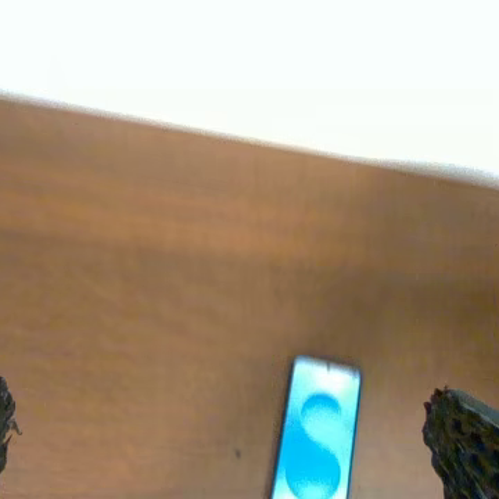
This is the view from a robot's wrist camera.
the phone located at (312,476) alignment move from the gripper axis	Right 0.080m / down 0.304m
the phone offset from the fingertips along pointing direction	0.214m
